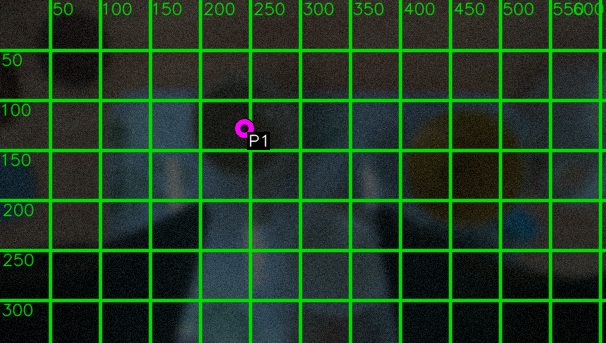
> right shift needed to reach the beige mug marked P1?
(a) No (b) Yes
(a)
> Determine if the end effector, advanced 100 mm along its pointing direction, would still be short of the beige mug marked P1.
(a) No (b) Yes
(b)
